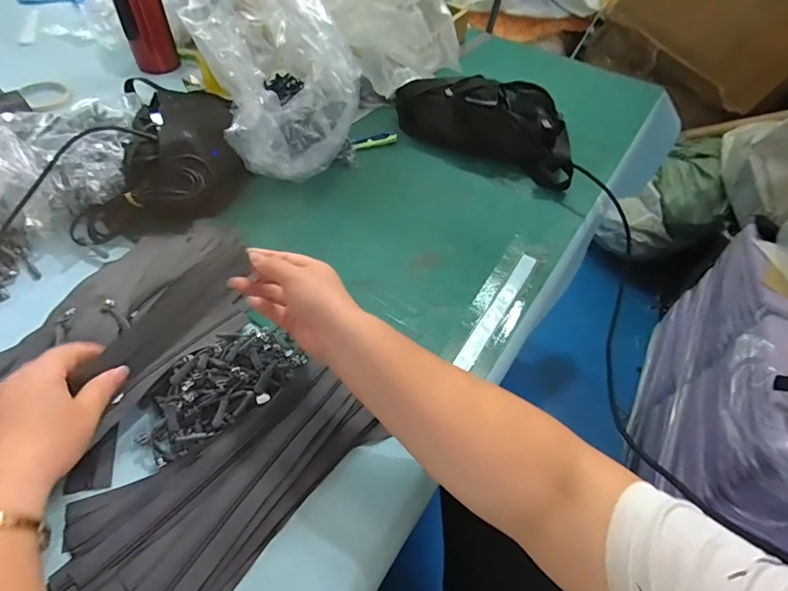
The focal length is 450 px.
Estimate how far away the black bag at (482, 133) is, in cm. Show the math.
Endpoints: (395, 92), (571, 157)
Real size ≈ 30.8 cm
Apparent size = √((571 − 395)² + (157 − 92)²) = 188 px
Distance from the camera = focal length × real size ÷ apparent size = 450 × 30.8 ÷ 188 = 73.7 cm
